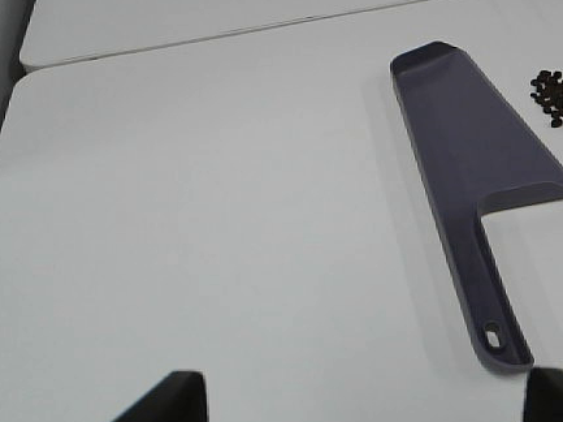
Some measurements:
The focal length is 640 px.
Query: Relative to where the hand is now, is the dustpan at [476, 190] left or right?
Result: right
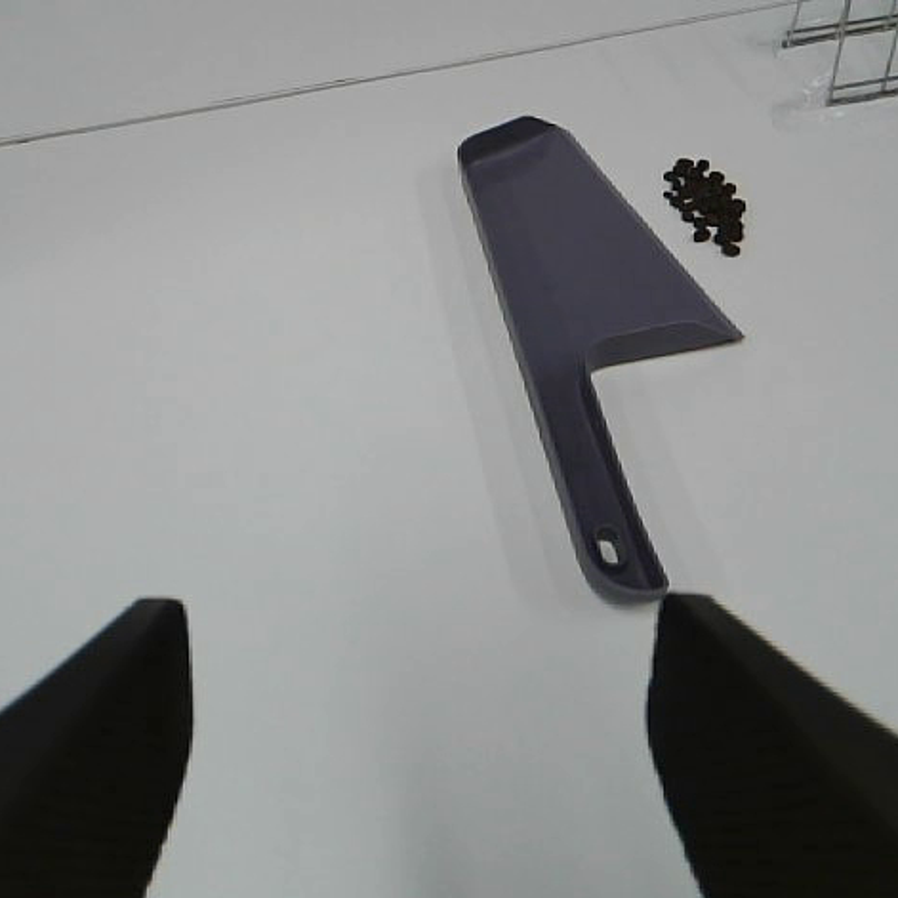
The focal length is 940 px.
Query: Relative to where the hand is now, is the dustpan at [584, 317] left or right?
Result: right
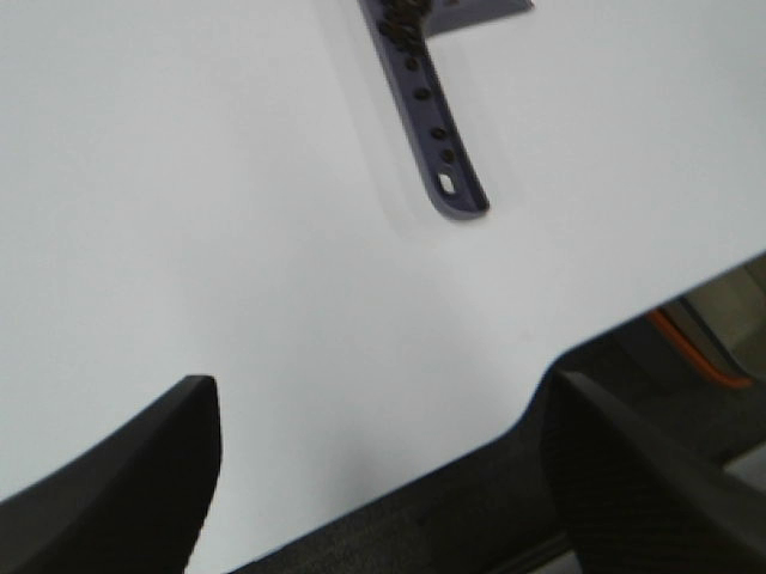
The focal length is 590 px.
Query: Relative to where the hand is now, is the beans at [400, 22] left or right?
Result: right
